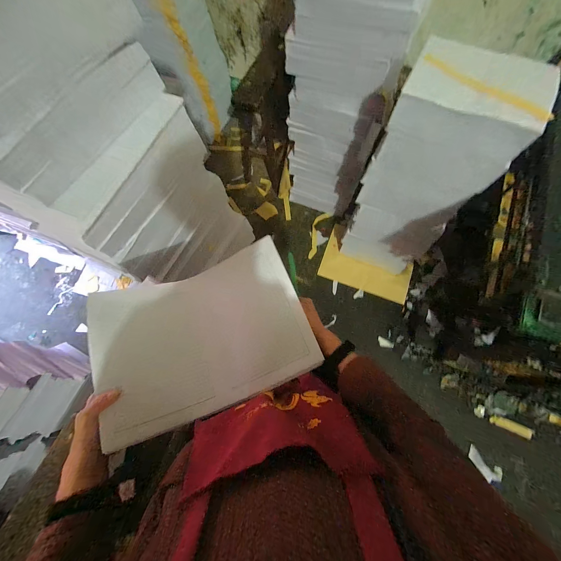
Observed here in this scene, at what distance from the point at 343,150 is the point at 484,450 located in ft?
5.665

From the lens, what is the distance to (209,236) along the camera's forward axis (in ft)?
2.841

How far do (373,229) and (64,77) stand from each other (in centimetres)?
121.2

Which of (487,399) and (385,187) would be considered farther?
(487,399)

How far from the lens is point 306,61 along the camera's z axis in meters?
0.909

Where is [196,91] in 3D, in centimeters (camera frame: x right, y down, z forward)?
(-53.8, -121.3, 154.4)

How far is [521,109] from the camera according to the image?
62.5 cm

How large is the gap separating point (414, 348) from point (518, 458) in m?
0.733

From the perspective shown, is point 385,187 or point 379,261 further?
point 379,261

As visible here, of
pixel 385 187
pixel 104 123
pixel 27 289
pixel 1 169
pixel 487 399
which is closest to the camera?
pixel 1 169

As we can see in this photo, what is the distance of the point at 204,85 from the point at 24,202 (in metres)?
1.615

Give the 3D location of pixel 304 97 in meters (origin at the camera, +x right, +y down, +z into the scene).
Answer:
(0.105, -0.790, 1.041)

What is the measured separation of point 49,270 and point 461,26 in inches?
104.89

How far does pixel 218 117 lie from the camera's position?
5.967 feet

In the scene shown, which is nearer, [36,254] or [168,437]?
[168,437]

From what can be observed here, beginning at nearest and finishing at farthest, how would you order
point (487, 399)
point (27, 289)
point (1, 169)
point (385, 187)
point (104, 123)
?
1. point (1, 169)
2. point (104, 123)
3. point (385, 187)
4. point (487, 399)
5. point (27, 289)

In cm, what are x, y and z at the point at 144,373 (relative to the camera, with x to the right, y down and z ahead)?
(-22.3, 15.3, 39.6)

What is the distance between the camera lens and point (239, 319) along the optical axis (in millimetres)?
450

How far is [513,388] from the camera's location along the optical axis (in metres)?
1.240

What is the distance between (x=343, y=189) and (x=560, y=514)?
1912 mm

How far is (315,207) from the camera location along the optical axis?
1626 millimetres

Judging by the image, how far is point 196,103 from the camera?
5.218 feet

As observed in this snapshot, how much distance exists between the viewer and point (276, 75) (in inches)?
50.90
